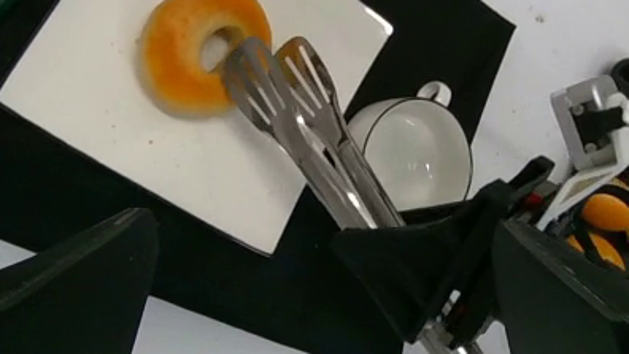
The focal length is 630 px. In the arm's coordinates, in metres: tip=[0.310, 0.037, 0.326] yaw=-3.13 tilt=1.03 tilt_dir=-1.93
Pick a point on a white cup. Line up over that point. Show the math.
White cup: pixel (413, 148)
Spot straight below the gripper: (103, 199)
Gap right in the picture ≈ 0.239 m
Gap up in the picture ≈ 0.041 m
Picture right, in the arm's axes = (cos(yaw), sin(yaw)) = (cos(-3.13), sin(-3.13)) = (-1.000, -0.012)
Picture up, in the arm's axes = (-sin(yaw), cos(yaw)) = (0.012, -1.000)
Move = gap right × picture right + gap up × picture up = 0.239 × (-1.000, -0.012) + 0.041 × (0.012, -1.000) = (-0.239, -0.044) m
Target = tip + move = (0.310, 0.037) + (-0.239, -0.044) = (0.071, -0.007) m
Distance to move = √((-0.239)² + (-0.044)²) = 0.243 m
Already lined up (within 0.02 m)? 0.243 ≥ 0.02, so no
